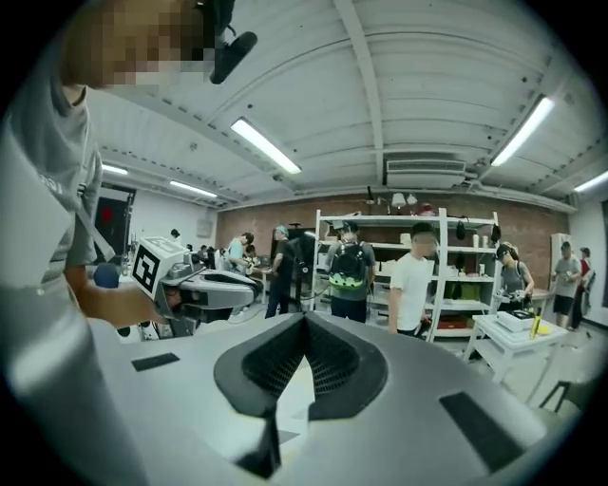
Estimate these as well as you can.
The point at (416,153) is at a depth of 162.9 centimeters.
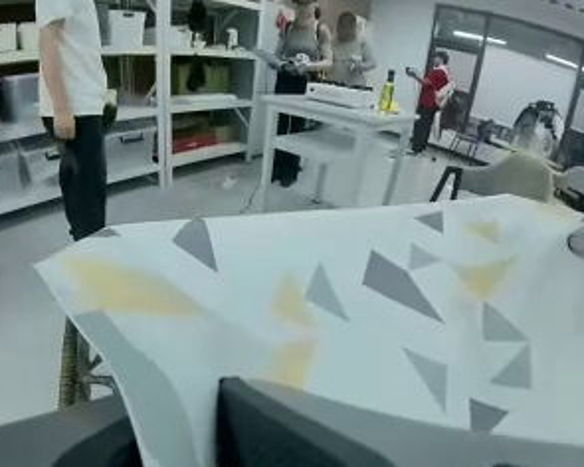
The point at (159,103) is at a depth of 187.1 centimeters.
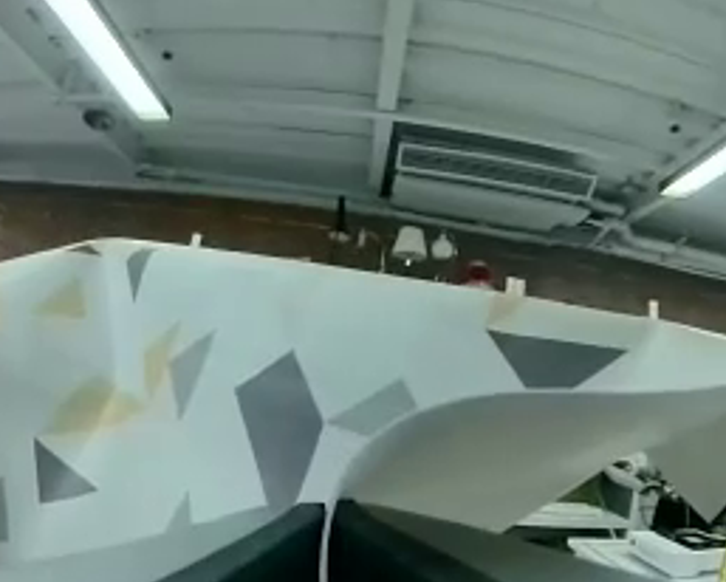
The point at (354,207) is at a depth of 325.5 centimeters.
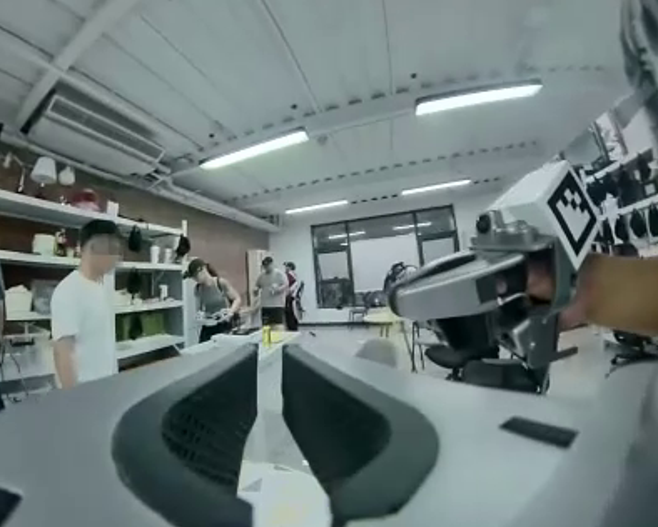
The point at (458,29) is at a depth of 147.0 centimeters.
